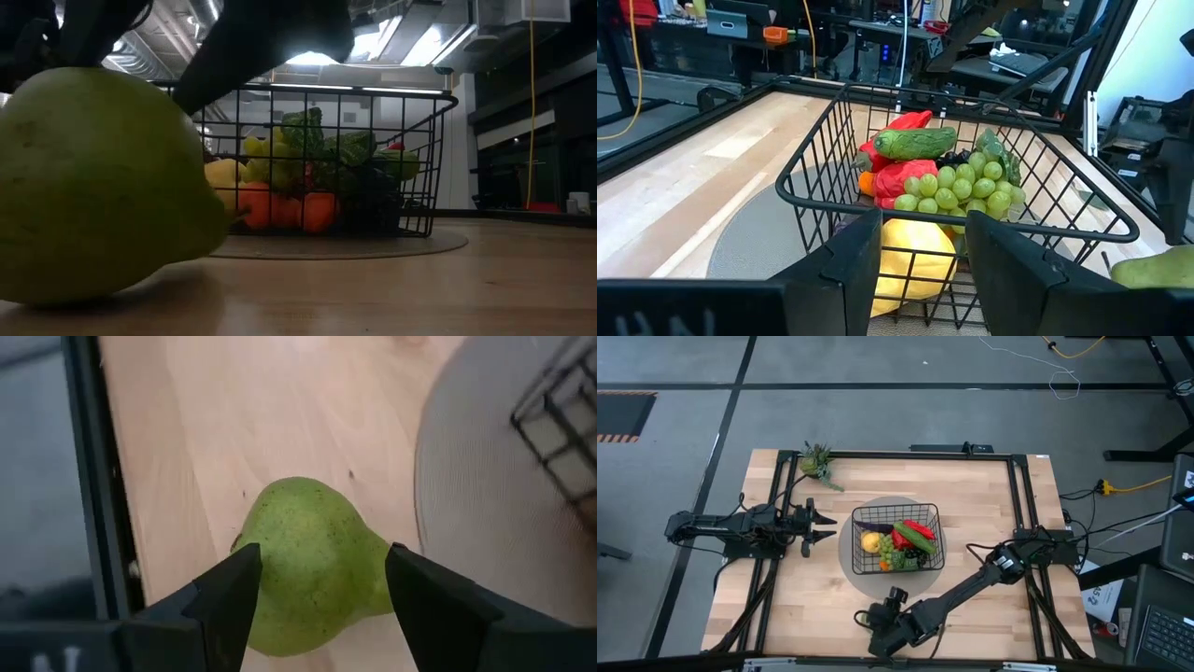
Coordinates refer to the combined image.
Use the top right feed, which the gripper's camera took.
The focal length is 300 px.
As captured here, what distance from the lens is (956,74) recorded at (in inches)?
39.64

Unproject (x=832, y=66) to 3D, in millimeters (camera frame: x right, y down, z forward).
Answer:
(-656, -1040, 3005)

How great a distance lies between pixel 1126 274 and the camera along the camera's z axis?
0.32m

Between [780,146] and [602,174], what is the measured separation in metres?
0.23

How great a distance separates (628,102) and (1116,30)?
3.34 metres

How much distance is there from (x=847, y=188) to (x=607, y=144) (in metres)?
2.52

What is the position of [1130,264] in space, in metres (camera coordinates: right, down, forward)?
(0.247, 0.100, 0.318)

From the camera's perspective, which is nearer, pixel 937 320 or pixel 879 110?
pixel 937 320

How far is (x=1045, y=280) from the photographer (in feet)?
0.20

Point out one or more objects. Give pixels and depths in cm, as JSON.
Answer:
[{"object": "produce", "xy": [947, 177], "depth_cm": 29.7}]

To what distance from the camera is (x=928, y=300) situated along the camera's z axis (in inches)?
11.09

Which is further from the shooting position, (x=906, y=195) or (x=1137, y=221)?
(x=1137, y=221)

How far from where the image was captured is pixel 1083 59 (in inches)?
28.63

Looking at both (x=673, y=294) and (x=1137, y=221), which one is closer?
(x=673, y=294)

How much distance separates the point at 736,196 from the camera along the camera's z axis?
385 millimetres

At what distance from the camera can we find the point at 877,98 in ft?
2.67

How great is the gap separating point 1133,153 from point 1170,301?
31.4cm

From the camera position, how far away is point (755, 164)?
461 millimetres
